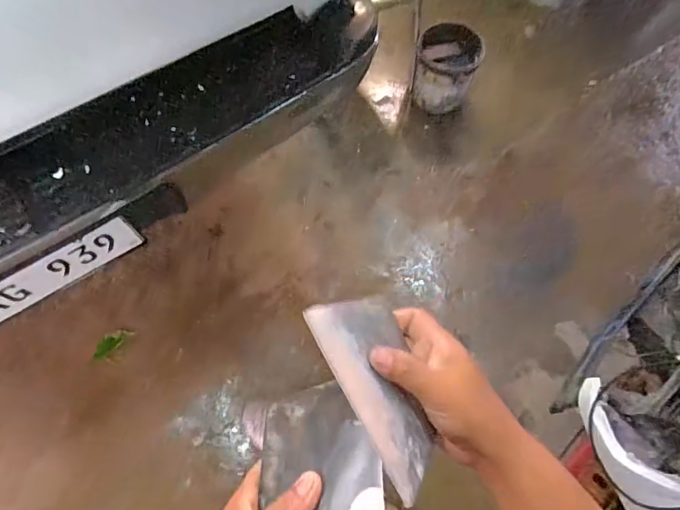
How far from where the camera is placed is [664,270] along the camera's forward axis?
1.14 m

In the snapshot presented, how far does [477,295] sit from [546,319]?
22.6 centimetres

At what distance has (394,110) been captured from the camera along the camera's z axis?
71.32 inches

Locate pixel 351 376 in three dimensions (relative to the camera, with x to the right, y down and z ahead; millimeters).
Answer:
(8, 87, 330)

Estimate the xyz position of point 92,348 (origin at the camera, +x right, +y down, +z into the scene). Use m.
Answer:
(-0.821, 0.310, 1.541)

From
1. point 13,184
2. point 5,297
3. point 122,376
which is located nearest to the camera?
point 13,184

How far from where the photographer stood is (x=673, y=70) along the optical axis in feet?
6.33

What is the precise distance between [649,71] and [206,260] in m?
1.94

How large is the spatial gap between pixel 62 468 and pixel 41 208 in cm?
106.7

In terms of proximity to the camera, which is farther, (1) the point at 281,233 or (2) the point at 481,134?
(2) the point at 481,134

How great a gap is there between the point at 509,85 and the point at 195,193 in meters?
1.28

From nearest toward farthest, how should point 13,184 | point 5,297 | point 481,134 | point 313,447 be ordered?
1. point 313,447
2. point 13,184
3. point 5,297
4. point 481,134

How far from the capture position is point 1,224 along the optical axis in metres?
0.74

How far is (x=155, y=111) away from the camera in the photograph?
0.81 meters

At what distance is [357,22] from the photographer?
868mm

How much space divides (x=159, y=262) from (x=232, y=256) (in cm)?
23.9

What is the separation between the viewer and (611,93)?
73.26 inches

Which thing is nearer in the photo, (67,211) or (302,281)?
(67,211)

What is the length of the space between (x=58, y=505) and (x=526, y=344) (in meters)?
1.53

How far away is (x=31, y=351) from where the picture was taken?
154.9 cm

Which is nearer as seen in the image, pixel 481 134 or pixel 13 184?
pixel 13 184

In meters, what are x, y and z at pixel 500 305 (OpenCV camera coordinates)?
(0.527, 0.166, 1.525)

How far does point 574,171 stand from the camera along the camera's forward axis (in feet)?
6.26
